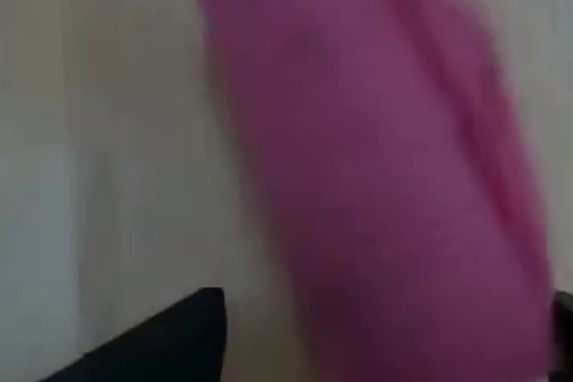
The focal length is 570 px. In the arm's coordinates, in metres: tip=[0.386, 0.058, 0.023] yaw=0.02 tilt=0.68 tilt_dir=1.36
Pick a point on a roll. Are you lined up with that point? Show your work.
Roll: at (374, 195)
Spot straight below the gripper: (382, 309)
Error right in the picture: about -0.006 m
Error up in the picture: about 0.018 m
Picture right, in the arm's axes = (cos(yaw), sin(yaw)) = (cos(0.02), sin(0.02)) = (1.000, 0.020)
Picture up, in the arm's axes = (-sin(yaw), cos(yaw)) = (-0.020, 1.000)
Move = error right * picture right + error up * picture up = -0.006 * (1.000, 0.020) + 0.018 * (-0.020, 1.000) = (-0.006, 0.018) m
Target = tip + move = (0.386, 0.058) + (-0.006, 0.018) = (0.380, 0.076) m
Length of the move = sqrt((-0.006)^2 + 0.018^2) = 0.019 m
Lined up (within 0.02 m)? 0.019 < 0.02, so yes
